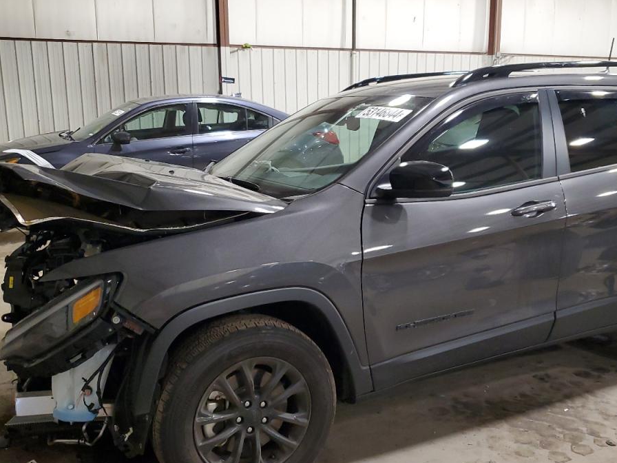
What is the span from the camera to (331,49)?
12.7 meters

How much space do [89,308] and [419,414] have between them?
184 centimetres

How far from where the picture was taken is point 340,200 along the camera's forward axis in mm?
2809

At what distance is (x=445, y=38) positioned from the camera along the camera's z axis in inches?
540

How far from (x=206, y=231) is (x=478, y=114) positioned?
142 centimetres

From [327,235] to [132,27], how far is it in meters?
9.87

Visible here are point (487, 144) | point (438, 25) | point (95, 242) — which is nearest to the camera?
point (95, 242)

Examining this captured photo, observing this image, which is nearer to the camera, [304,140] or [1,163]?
[1,163]

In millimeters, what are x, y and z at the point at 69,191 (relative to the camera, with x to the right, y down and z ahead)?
(-886, -145, 2579)

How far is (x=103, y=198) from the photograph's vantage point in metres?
2.55

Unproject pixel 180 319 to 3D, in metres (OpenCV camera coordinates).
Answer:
(-0.47, 0.32, 2.51)

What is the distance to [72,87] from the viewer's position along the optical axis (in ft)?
36.7

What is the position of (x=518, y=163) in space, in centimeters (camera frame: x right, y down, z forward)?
(101, -32, 319)

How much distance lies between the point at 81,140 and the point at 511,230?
6.14m

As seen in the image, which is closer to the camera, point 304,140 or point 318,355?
point 318,355

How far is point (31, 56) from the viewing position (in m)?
10.9

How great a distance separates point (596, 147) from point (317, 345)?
5.85ft

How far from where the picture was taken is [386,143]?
2.95 m

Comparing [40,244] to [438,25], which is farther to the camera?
[438,25]

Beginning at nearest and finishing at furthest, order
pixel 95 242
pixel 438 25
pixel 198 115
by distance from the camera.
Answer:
pixel 95 242 < pixel 198 115 < pixel 438 25

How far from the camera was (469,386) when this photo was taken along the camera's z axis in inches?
150

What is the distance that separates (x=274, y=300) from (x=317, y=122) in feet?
4.35

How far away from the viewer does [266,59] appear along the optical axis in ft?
40.2
